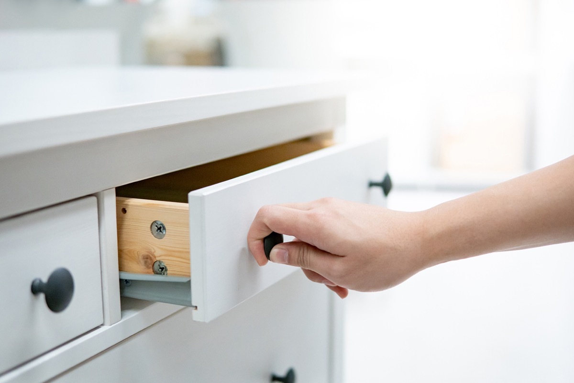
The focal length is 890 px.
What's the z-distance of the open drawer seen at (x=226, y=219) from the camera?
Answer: 807mm
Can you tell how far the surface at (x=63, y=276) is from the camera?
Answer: 763mm
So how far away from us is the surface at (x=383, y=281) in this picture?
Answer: 883mm
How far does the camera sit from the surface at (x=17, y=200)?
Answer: 718mm
